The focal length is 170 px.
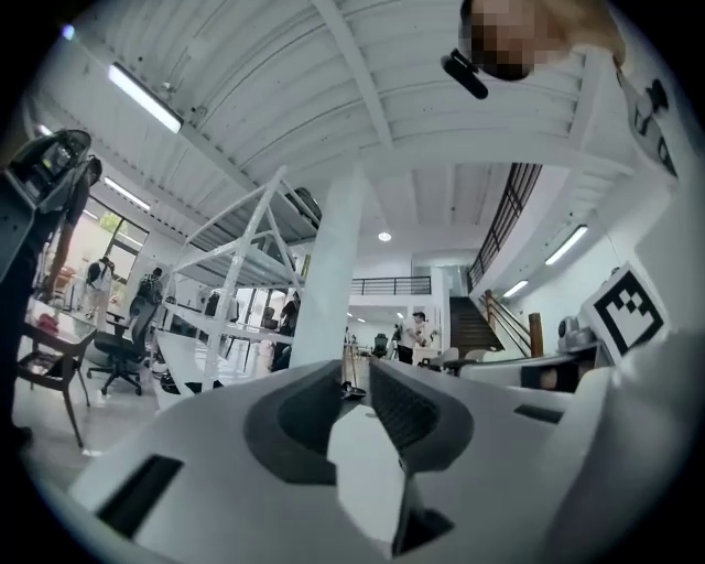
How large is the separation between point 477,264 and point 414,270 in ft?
8.053

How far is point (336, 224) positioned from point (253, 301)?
18.634 feet

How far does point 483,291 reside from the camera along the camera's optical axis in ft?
13.967

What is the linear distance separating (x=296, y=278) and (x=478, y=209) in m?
7.392

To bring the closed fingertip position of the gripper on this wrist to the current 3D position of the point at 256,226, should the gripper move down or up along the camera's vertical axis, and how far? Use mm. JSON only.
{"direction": "up", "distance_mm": 327}

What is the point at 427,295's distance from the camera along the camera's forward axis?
624.3 cm

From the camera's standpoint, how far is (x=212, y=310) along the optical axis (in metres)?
4.024

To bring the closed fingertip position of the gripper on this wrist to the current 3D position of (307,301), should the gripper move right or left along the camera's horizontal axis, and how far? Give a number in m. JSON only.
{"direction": "left", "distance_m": 0.305}

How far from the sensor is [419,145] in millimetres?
1215

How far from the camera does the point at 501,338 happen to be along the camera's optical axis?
2.996m

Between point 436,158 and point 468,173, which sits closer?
point 436,158

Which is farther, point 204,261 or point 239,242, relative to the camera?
point 204,261

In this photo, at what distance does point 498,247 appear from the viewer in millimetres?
3338

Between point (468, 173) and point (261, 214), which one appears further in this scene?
point (468, 173)

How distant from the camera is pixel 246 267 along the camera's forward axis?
1046mm

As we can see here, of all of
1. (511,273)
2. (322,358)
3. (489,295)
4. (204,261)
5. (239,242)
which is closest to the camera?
(239,242)

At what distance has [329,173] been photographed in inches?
71.68

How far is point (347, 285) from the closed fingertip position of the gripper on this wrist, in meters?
1.031

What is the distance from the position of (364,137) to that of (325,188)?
87.6 cm

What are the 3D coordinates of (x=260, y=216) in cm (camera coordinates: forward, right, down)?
(75.7, -49.7, -33.3)

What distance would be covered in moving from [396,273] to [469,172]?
470.5cm

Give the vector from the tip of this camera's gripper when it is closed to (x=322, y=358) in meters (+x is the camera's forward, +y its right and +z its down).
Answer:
(0.754, -0.201, 0.378)

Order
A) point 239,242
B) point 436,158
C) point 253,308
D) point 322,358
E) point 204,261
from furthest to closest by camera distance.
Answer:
point 253,308 → point 436,158 → point 204,261 → point 322,358 → point 239,242

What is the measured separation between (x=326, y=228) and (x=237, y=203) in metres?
0.689

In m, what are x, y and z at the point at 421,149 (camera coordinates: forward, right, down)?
(1.192, 0.568, -1.167)

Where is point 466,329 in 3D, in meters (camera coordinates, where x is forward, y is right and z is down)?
(3.739, 2.805, 1.260)

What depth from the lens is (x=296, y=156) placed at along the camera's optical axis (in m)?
1.614
